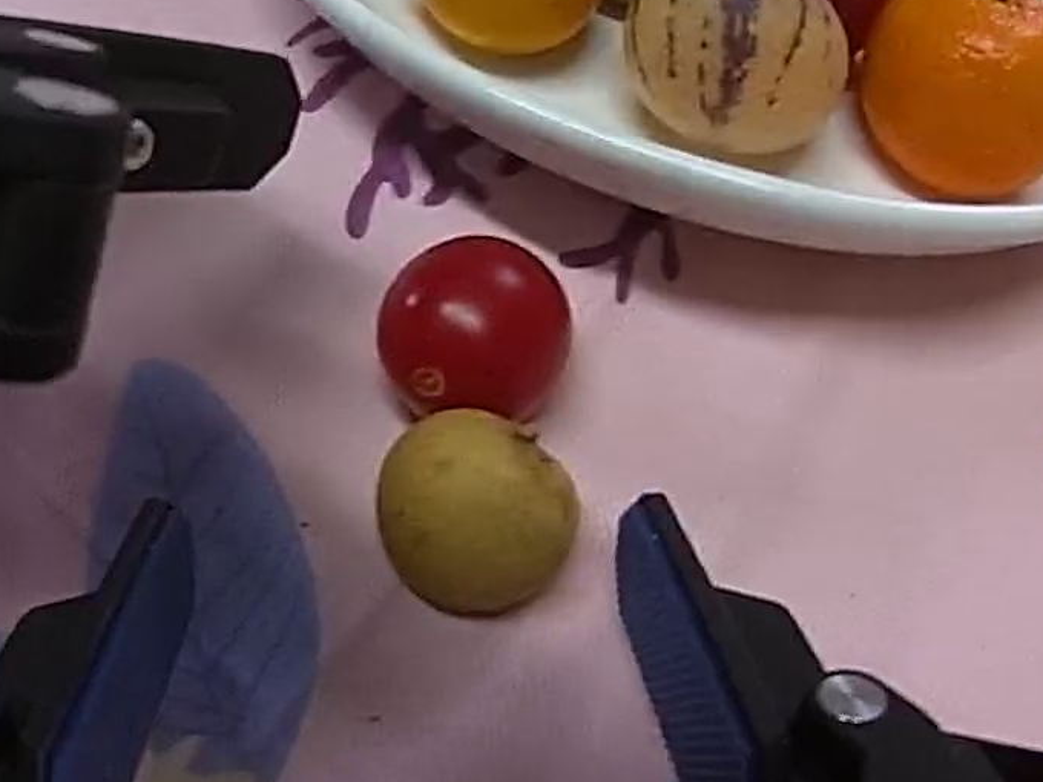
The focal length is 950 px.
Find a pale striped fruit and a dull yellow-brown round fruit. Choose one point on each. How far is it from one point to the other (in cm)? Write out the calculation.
Pale striped fruit: at (738, 49), depth ≈ 14.6 cm
Dull yellow-brown round fruit: at (477, 509), depth ≈ 11.8 cm
Gap across the image ≈ 8.1 cm
Depth gap = 14.6 − 11.8 = 2.8 cm
Distance = √(gap across the image² + depth gap²) = √(8.1² + 2.8²) = 8.6 cm
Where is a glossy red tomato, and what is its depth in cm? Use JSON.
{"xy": [473, 325], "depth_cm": 13.4}
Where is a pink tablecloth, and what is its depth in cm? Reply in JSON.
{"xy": [960, 445], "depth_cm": 14.5}
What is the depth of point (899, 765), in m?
0.063
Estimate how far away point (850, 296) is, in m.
0.165
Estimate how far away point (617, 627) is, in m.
0.129
